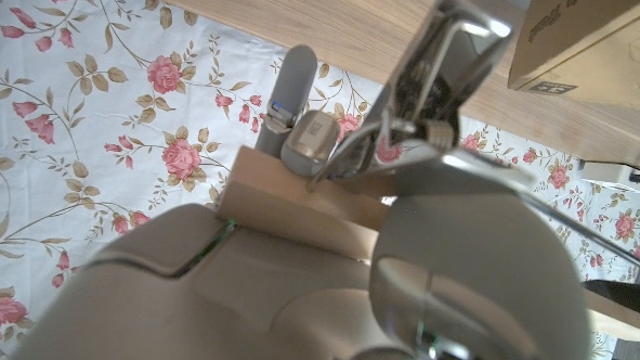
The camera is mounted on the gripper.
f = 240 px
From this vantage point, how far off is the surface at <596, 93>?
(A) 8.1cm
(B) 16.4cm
B
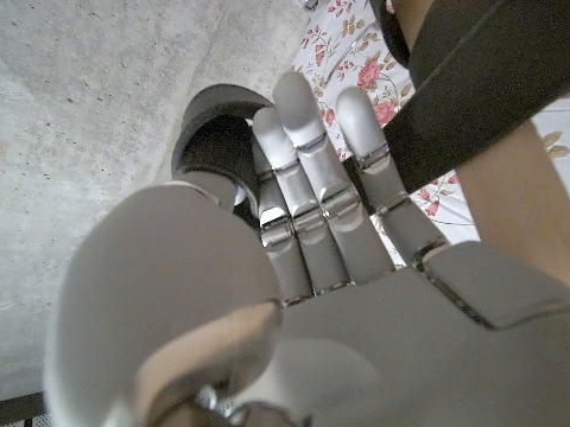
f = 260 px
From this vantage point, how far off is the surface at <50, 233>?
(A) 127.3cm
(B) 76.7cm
B
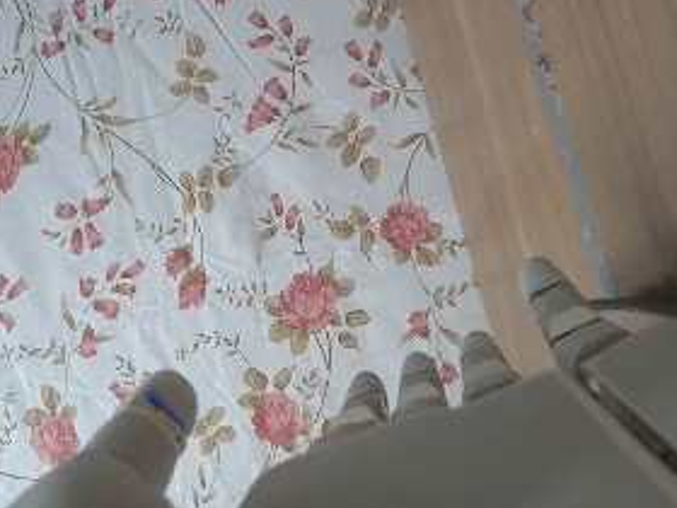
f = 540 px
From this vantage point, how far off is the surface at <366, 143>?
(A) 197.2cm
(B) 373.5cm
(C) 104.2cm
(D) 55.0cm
D
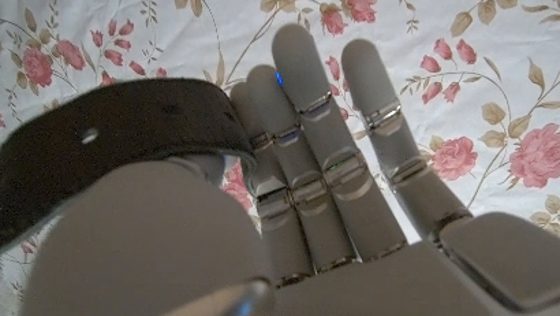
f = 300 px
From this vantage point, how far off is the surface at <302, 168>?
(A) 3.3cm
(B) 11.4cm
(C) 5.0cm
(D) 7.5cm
B
